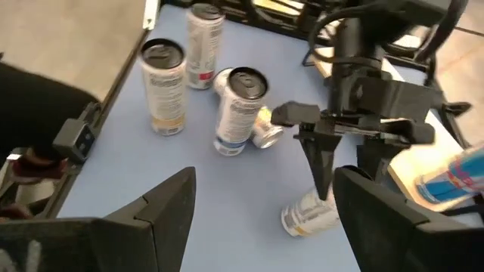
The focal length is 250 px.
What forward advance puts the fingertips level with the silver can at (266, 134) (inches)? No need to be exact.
About 11 in, forward only.

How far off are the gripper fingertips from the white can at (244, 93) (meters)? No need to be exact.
Looks like 0.20 m.

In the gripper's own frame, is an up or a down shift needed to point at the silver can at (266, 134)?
Shift down.

